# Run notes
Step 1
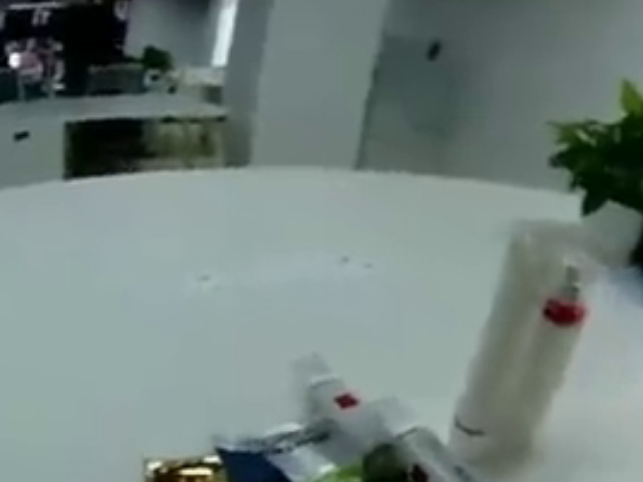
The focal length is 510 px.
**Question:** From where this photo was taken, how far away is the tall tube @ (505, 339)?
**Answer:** 0.306 meters.

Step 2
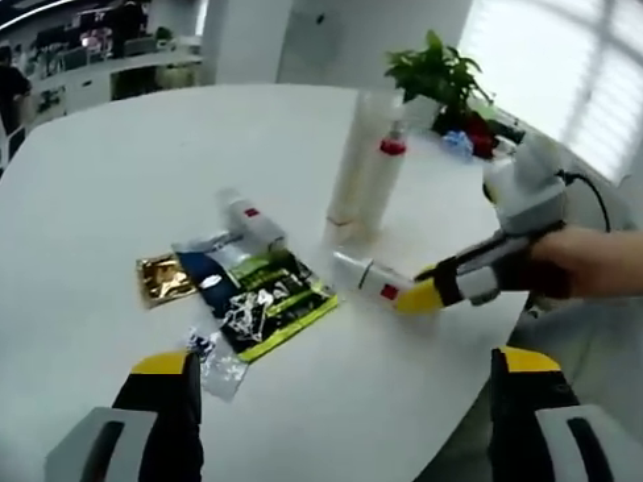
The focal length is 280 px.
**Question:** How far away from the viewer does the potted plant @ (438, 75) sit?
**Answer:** 0.785 meters.

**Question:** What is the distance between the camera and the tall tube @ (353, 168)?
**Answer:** 0.277 meters.

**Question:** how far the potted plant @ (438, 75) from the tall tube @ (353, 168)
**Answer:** 0.802 meters.

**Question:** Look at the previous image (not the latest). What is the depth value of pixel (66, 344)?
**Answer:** 0.430 meters.

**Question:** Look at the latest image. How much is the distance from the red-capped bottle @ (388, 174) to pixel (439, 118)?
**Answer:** 0.844 meters.

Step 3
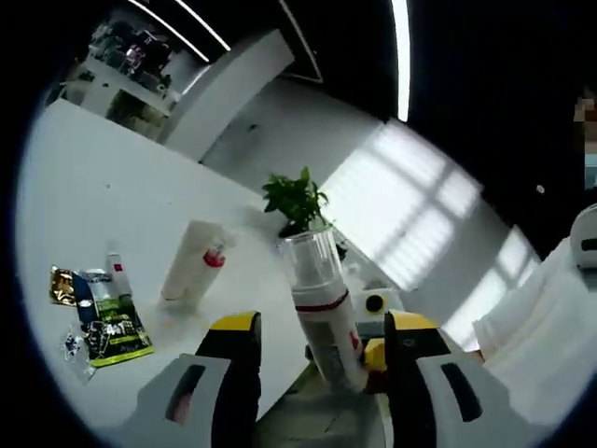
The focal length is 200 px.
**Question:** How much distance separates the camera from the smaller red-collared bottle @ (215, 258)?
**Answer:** 0.279 meters.

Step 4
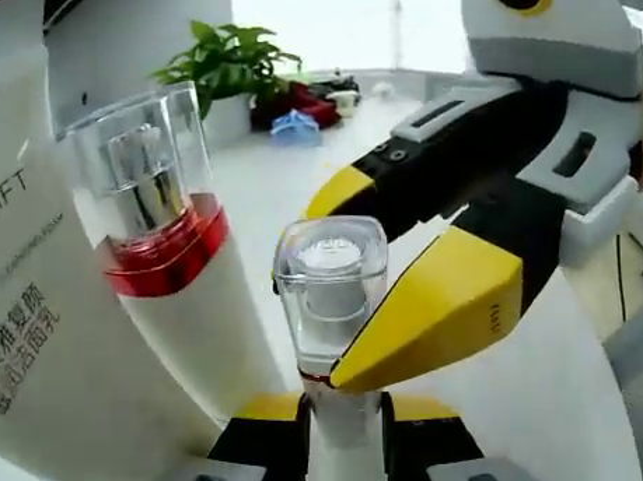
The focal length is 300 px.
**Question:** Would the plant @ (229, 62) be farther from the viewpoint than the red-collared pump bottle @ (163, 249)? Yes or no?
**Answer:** Yes.

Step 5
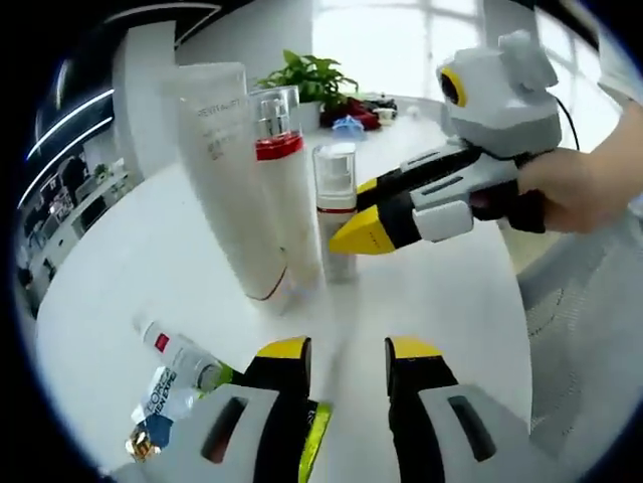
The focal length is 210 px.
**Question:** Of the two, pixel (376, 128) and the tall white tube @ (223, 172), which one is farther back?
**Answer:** Pixel (376, 128).

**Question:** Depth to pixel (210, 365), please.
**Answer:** 0.110 meters.

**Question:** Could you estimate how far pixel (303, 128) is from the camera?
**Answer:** 0.749 meters.

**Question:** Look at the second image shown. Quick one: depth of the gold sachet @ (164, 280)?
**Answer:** 0.252 meters.

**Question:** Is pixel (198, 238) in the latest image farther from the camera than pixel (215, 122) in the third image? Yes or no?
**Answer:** No.

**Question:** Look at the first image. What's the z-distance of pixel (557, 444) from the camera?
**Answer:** 0.372 meters.

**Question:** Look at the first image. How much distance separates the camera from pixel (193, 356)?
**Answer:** 0.437 meters.

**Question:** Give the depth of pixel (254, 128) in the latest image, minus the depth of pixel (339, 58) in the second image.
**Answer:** -2.438 meters.

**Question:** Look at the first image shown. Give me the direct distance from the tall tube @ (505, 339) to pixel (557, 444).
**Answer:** 0.151 meters.

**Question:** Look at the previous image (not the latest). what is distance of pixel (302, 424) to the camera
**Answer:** 0.079 meters.

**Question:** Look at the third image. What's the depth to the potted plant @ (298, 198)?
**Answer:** 1.021 meters.

